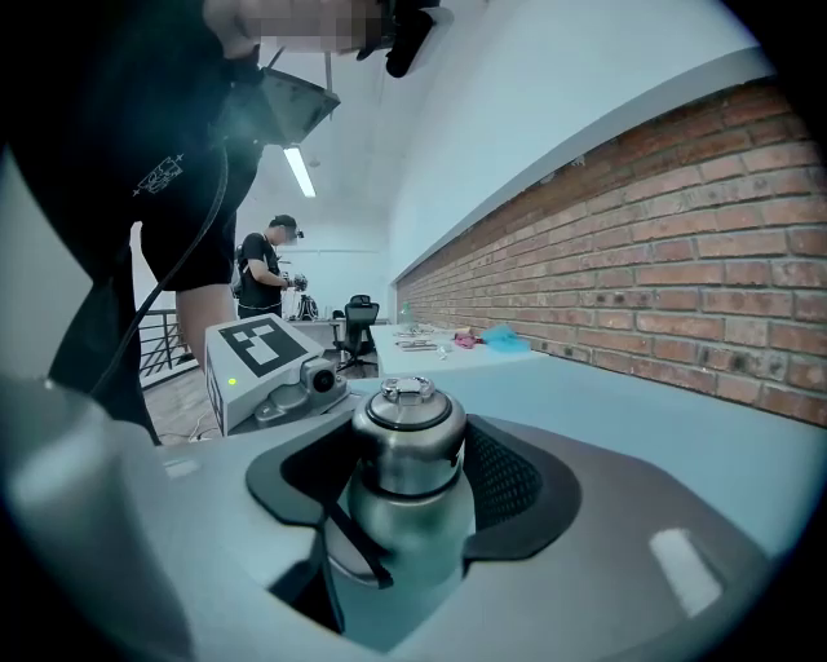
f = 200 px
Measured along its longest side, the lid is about 3.6 centimetres.
